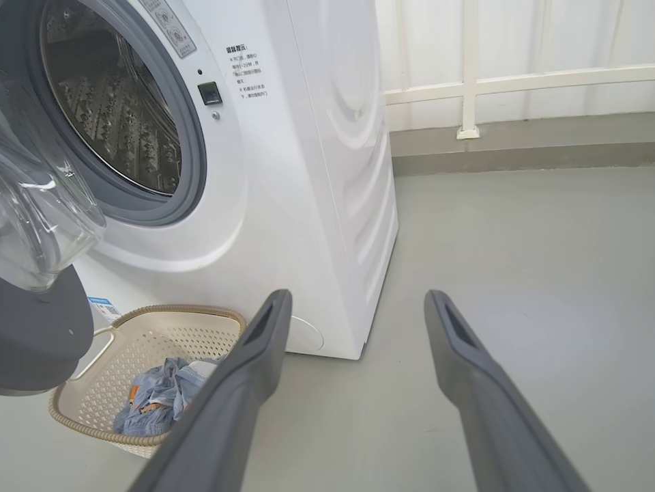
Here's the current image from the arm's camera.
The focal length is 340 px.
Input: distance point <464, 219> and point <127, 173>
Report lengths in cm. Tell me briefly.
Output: A string stretched from point <464, 219> to point <127, 173> would measure 71.9 cm.
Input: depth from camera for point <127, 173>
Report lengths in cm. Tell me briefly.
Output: Point <127, 173> is at a depth of 56.4 cm.
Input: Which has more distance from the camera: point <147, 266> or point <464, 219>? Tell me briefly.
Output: Between point <464, 219> and point <147, 266>, the one lying at greater depth is point <464, 219>.
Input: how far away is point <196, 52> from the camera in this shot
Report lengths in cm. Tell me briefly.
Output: Point <196, 52> sits 32.6 cm from the camera.
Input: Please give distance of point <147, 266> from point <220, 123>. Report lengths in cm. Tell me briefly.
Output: Between point <147, 266> and point <220, 123>, the distance is 30.3 cm.
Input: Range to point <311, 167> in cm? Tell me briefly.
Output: The range from the camera to point <311, 167> is 36.2 cm.
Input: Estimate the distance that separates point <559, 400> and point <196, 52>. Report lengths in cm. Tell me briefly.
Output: In the real scene, point <559, 400> and point <196, 52> are separated by 60.0 cm, point to point.
